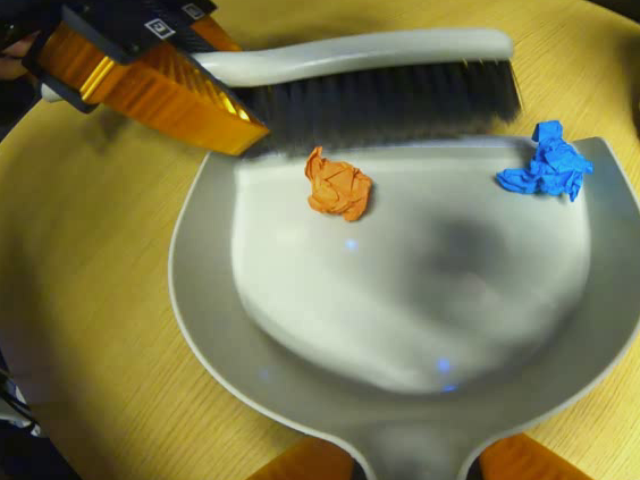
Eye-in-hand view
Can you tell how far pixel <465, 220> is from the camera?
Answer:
16.4 cm
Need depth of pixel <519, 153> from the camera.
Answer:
16.3 cm
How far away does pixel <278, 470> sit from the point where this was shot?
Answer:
9.1 cm
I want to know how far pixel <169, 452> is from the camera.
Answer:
16.4 cm
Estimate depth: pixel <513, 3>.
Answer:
26.6 cm
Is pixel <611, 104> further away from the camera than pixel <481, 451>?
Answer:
yes
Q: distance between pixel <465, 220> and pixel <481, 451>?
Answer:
11.8 cm
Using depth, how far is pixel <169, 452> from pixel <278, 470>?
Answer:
12.0 cm
